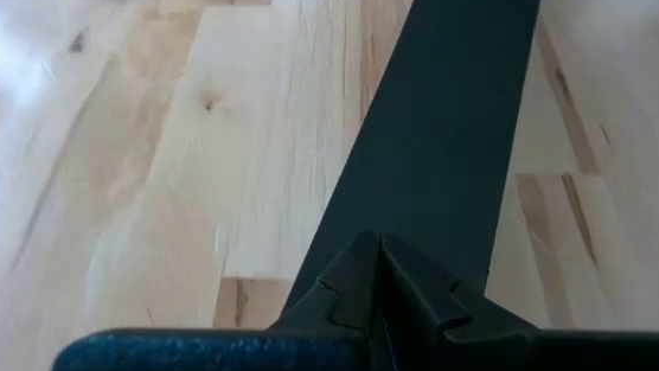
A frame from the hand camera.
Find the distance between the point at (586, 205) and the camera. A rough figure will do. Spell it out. sixteen centimetres
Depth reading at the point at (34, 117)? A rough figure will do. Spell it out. nineteen centimetres
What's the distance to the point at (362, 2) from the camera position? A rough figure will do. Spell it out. twenty-two centimetres
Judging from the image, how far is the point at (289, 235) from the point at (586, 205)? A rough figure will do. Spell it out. thirteen centimetres
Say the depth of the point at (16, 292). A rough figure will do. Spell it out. fifteen centimetres
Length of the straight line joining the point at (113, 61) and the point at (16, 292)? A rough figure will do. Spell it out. twelve centimetres
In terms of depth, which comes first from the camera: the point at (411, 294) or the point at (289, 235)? the point at (411, 294)
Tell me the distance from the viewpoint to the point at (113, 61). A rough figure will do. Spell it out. twenty centimetres
